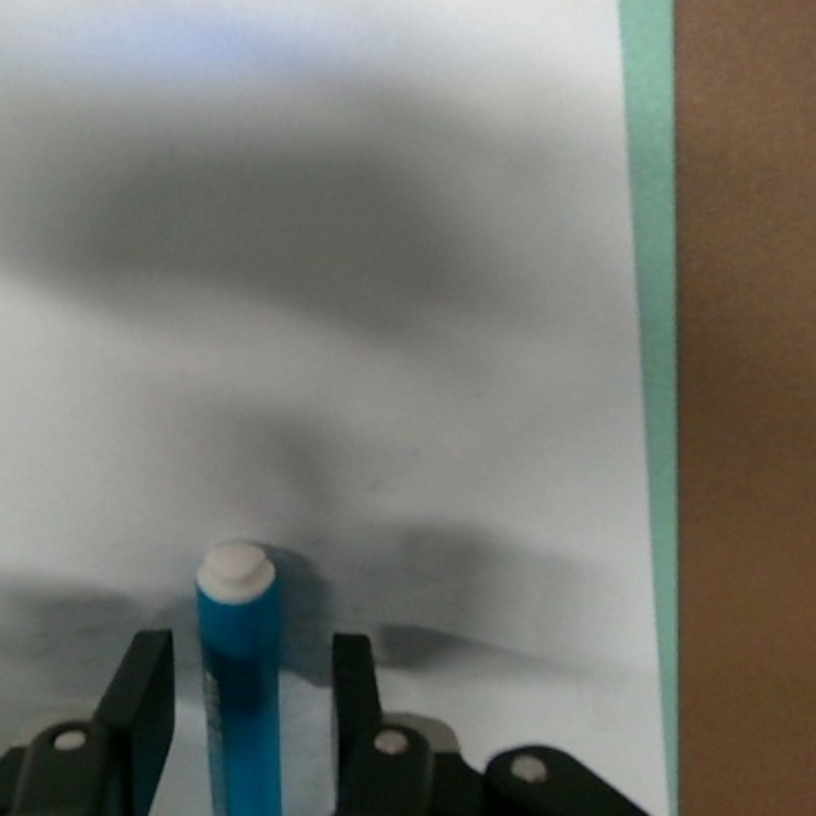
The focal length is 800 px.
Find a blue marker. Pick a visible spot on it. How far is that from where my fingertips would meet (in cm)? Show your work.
Where the fingertips would meet: pixel (256, 683), depth ≈ 16.4 cm
Blue marker: pixel (237, 586), depth ≈ 15.2 cm
Forward = object depth - fingertip depth = 15.2 - 16.4 = -1.2 cm
Right of the fingertips ≈ -0.3 cm
Down from the fingertips ≈ -2.3 cm
Straight-line distance = √(forward² + right² + down²) = √((-1.2)² + (-0.3)² + (-2.3)²) = 2.6 cm
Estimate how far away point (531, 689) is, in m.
0.173
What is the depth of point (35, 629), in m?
0.169
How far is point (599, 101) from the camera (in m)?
0.131
